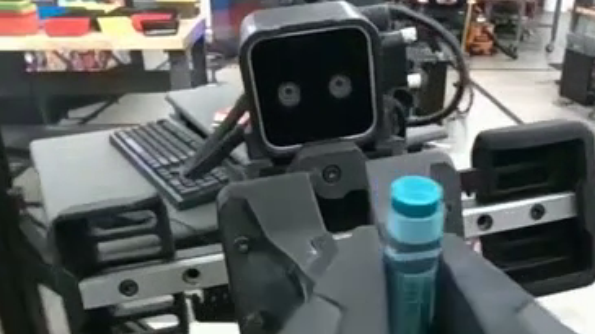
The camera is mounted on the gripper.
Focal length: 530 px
[INFO] the crayon at (405,300) depth: 9.3 cm
[INFO] the crayon at (405,300) / the spot at pixel (196,95) distance: 138.1 cm
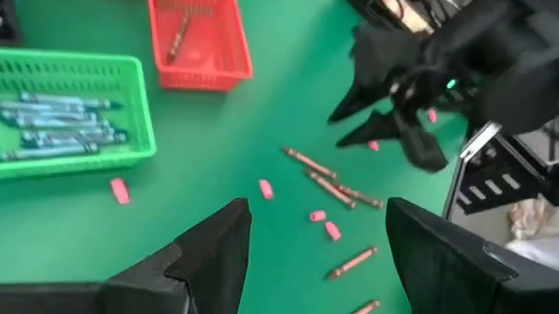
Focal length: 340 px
[INFO] the crayons at (338,192) depth: 48.3 cm
[INFO] the crayons at (338,192) / the spot at pixel (123,237) distance: 28.0 cm
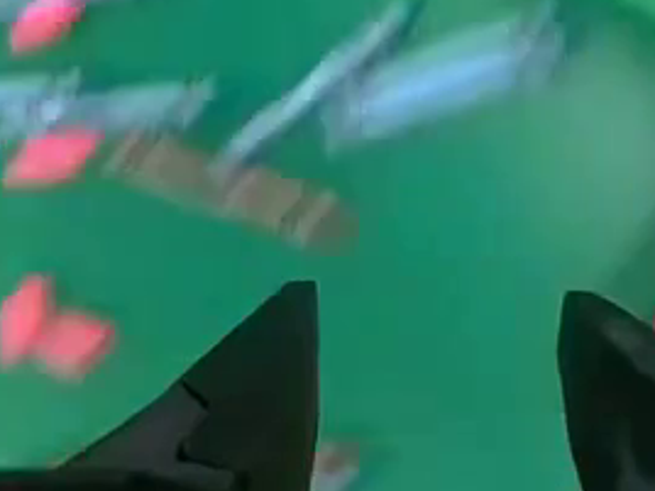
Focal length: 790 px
[INFO] the spot at pixel (624,62) depth: 26.0 cm
[INFO] the spot at pixel (350,269) / the spot at pixel (602,179) distance: 9.3 cm
